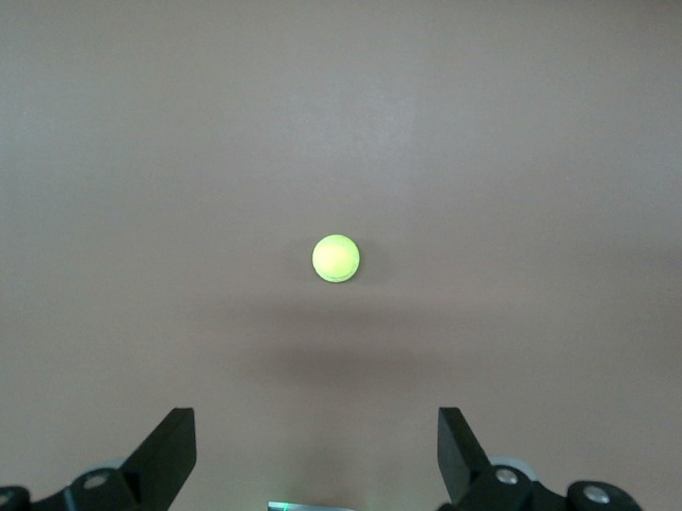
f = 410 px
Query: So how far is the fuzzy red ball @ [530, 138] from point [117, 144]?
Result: no fuzzy red ball in view
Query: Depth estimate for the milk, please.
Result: milk not found
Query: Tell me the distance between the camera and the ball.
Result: 564 mm
